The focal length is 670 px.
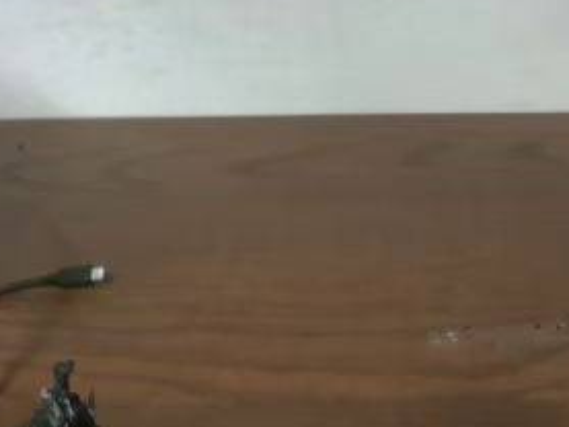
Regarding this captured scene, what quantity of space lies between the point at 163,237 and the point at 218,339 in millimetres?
119

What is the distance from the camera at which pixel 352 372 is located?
33.5 centimetres

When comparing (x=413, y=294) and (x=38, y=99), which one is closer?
(x=413, y=294)

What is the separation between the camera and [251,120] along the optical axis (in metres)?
0.623

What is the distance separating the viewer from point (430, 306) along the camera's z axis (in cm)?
37.0

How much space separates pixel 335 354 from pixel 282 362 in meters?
0.028

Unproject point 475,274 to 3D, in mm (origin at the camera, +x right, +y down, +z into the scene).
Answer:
(115, 37, 389)

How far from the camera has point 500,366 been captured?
0.323m

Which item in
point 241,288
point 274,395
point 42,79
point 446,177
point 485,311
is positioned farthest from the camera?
point 42,79

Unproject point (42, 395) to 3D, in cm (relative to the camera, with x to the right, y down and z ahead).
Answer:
(-11.4, 8.8, 35.0)

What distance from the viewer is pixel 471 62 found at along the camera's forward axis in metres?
0.565

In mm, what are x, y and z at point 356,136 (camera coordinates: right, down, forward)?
(63, -66, 572)

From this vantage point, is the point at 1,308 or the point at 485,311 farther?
the point at 1,308

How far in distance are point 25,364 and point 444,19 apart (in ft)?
1.310

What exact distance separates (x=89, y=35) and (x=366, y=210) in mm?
305

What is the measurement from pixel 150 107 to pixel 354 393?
1.307ft

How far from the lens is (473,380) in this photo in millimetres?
318

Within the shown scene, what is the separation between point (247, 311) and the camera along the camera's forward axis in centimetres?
39.0

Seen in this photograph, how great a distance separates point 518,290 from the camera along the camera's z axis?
0.372 meters

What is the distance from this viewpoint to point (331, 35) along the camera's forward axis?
0.575m

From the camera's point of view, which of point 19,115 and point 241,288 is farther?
point 19,115

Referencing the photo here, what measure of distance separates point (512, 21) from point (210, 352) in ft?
1.223

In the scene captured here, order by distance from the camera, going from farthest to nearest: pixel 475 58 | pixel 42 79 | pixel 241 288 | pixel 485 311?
pixel 42 79, pixel 475 58, pixel 241 288, pixel 485 311
